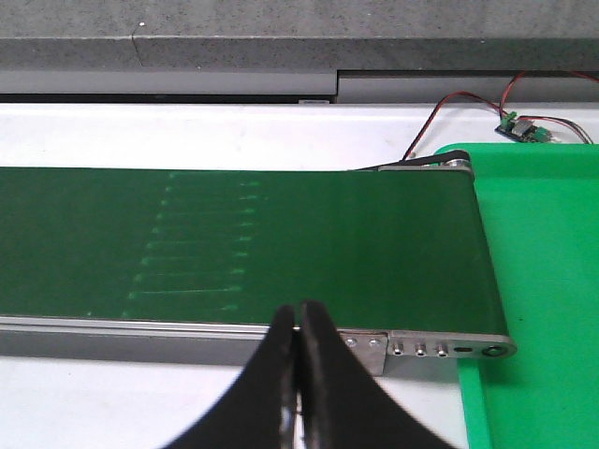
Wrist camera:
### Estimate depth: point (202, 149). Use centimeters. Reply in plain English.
Its depth is about 52.7 cm.

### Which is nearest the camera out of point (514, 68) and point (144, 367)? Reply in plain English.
Point (144, 367) is closer.

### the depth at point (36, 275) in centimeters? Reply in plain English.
34.4 cm or so.

